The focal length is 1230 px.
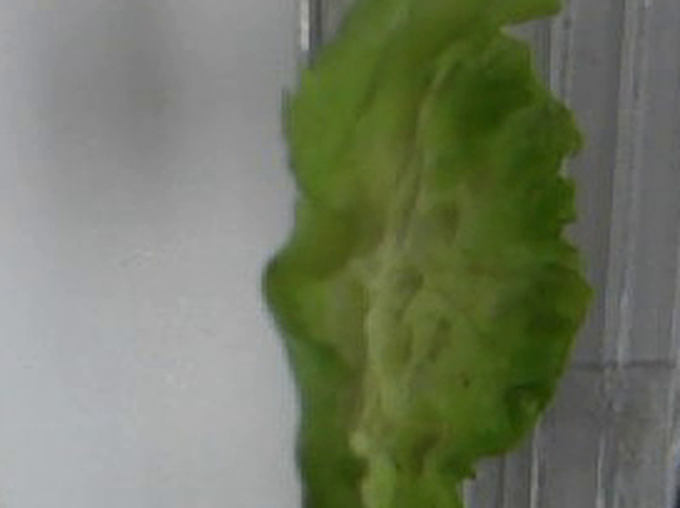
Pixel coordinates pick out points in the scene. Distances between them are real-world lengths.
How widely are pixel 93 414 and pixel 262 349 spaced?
30 millimetres

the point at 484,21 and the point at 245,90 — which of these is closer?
the point at 484,21

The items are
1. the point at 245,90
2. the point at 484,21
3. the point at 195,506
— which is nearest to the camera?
the point at 484,21

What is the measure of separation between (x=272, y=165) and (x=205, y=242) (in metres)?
0.017

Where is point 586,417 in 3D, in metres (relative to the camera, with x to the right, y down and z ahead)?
(0.041, 0.027, 0.206)

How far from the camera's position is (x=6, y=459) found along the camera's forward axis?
8.08 inches

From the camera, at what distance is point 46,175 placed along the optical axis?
0.627 feet

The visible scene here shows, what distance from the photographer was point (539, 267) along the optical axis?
0.631 feet

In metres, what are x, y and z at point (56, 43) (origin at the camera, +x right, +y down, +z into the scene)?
(-0.043, -0.032, 0.185)

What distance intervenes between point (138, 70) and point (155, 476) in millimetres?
68

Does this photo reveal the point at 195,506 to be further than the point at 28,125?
Yes

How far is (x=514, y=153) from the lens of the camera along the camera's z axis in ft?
0.605

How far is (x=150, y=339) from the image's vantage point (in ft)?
0.655

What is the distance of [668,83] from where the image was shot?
0.190 metres

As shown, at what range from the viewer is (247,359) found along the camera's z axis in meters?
0.202

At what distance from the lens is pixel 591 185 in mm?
194

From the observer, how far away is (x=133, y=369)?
0.660 feet

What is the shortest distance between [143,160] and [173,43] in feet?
0.062

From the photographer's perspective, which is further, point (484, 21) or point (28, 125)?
point (28, 125)

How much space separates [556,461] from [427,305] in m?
0.046

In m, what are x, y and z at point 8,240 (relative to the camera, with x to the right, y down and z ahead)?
(-0.052, -0.002, 0.194)

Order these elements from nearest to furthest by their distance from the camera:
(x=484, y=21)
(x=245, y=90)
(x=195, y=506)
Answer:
1. (x=484, y=21)
2. (x=245, y=90)
3. (x=195, y=506)

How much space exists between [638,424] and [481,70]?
68 mm
